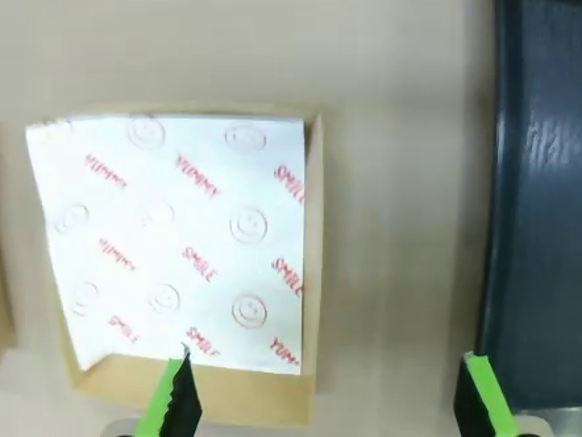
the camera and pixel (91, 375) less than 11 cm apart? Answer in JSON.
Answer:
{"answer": false}
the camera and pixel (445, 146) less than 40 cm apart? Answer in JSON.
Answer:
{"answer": true}
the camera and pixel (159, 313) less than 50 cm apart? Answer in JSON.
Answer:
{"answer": true}
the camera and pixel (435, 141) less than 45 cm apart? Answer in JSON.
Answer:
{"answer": true}
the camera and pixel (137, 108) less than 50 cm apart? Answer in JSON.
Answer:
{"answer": true}
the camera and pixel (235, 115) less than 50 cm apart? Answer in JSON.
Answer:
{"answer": true}
